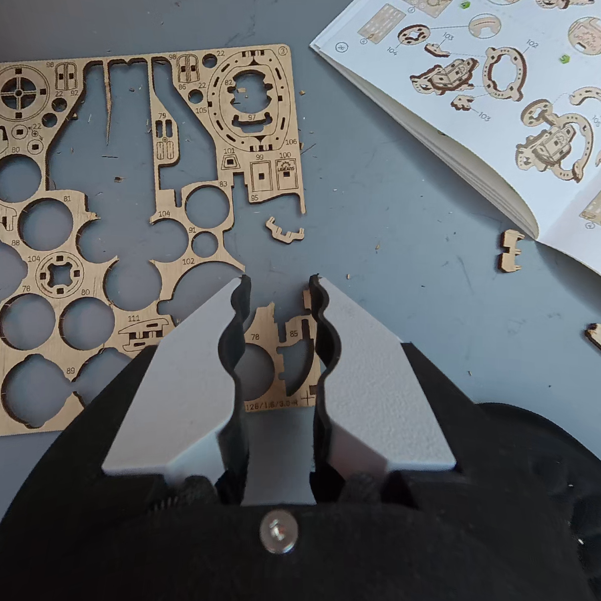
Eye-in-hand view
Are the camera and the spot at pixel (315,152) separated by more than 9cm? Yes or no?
Yes
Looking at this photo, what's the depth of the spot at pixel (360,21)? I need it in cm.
17.3cm
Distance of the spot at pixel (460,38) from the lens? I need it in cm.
16.8cm
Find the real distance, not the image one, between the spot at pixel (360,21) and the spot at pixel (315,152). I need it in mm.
74mm
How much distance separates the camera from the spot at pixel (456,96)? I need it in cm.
16.1cm
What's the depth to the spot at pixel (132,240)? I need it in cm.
15.5cm
